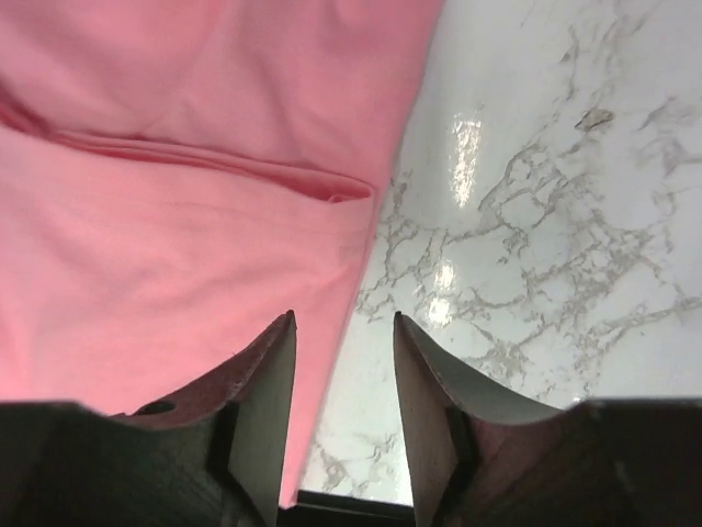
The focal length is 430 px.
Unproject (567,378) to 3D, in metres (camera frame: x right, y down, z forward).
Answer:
(0.107, 0.056, 0.209)

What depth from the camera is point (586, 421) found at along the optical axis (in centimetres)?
3.5

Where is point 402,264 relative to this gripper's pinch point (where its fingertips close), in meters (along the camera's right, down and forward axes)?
(0.026, -0.021, 0.045)

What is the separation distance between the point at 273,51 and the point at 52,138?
10.5cm

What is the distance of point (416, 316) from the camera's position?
205 mm

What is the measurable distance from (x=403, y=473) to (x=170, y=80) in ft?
0.77

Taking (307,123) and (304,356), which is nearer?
(307,123)

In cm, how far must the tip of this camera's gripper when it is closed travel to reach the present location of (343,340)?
6.8

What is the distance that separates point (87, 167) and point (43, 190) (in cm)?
2.7

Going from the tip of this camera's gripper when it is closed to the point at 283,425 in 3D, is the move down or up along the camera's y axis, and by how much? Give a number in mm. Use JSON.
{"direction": "down", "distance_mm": 24}

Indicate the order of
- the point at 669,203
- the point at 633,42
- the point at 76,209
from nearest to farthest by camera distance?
the point at 633,42 → the point at 669,203 → the point at 76,209

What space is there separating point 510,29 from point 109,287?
0.20 metres

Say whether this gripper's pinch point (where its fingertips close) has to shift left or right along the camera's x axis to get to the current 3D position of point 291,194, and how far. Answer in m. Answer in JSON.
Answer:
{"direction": "left", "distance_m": 0.022}

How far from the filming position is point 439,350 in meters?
0.11

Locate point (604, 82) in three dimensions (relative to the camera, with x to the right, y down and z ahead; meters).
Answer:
(0.094, -0.066, 0.155)

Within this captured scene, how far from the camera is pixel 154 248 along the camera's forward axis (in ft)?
0.64

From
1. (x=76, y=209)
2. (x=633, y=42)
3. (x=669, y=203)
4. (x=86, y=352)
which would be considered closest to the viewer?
(x=633, y=42)

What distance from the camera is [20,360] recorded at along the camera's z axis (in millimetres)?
226

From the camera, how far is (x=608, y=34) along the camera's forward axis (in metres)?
0.15

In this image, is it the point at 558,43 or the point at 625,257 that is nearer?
the point at 558,43

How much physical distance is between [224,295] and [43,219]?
0.09 m

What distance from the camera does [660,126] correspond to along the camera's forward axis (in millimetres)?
159

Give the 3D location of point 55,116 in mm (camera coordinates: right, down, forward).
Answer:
(-124, -63, 180)

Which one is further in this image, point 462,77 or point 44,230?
point 44,230

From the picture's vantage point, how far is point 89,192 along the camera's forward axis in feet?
0.63

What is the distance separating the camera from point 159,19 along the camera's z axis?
0.530 feet

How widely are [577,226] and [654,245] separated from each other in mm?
33
